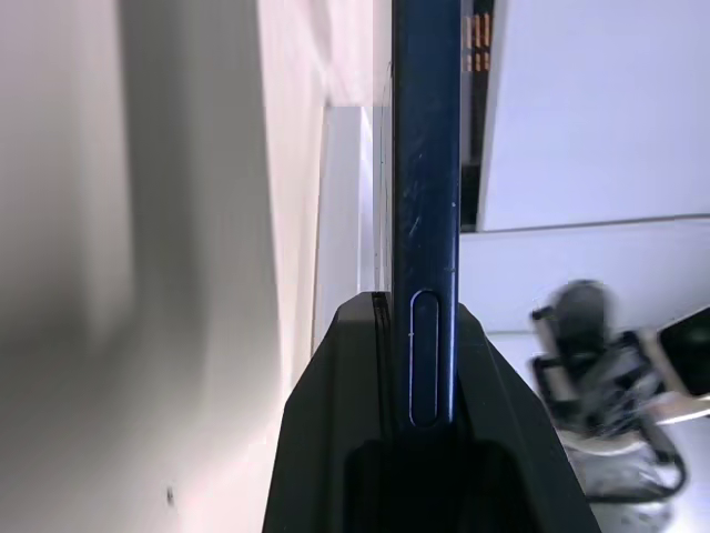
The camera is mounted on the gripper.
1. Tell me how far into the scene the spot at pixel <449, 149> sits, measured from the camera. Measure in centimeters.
Somewhere near 5.9 centimeters.
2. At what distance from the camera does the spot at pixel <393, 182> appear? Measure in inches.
Estimated at 2.4 inches.
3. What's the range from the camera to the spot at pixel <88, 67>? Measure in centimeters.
8.8 centimeters from the camera.
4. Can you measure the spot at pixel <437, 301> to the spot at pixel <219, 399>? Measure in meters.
I get 0.100 meters.
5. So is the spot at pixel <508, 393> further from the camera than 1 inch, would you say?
yes
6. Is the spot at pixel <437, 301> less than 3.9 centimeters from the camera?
no
